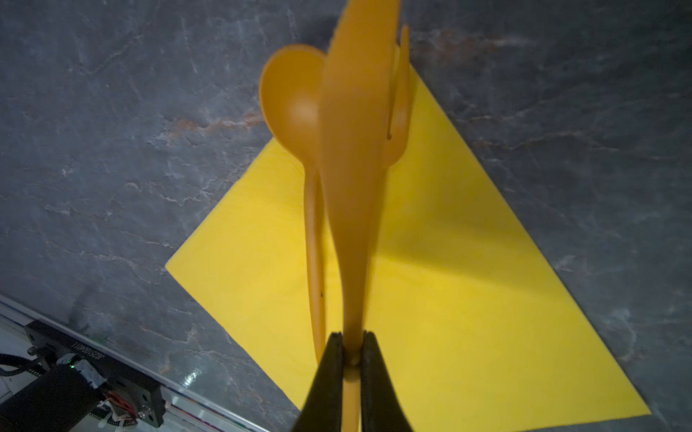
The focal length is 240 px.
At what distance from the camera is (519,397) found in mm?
130

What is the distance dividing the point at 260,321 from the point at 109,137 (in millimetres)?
149

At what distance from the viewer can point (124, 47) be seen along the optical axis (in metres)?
0.129

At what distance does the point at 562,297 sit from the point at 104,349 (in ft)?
1.364

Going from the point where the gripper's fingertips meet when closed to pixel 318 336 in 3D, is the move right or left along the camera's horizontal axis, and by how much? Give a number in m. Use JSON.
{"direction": "left", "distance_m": 0.019}

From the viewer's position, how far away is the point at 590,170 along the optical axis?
0.089 metres

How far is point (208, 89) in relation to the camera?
123 millimetres

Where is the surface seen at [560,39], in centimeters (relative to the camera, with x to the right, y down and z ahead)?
(6.9, -5.2, 7.9)

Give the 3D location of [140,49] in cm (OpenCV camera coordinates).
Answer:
(-11.0, -7.8, 12.7)

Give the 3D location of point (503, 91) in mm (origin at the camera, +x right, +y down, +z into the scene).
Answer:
(56, -40, 88)

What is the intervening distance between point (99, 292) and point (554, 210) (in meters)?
0.351

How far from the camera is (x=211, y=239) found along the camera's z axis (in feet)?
0.512

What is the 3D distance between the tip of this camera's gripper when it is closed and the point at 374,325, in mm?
51

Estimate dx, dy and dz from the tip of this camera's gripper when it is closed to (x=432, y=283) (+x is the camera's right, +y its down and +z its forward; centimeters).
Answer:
(4.2, -1.5, 2.7)

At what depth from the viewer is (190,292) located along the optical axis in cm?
17.9

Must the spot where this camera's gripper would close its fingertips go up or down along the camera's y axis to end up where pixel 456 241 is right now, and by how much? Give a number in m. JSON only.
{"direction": "up", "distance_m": 0.036}

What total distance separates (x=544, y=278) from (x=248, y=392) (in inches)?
9.31

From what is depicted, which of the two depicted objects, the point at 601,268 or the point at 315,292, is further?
the point at 315,292

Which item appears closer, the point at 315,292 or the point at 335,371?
the point at 335,371

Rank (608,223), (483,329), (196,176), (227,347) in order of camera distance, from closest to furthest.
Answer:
(608,223) → (483,329) → (196,176) → (227,347)

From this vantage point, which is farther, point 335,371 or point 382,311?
point 382,311

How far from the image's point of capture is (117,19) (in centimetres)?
12.5

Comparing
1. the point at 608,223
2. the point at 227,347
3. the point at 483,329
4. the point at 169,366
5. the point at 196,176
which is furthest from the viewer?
the point at 169,366

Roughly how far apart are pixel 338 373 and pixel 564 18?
0.126m

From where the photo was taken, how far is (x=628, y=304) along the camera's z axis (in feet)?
0.329

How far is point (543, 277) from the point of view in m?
0.106

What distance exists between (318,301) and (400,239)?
0.061 m
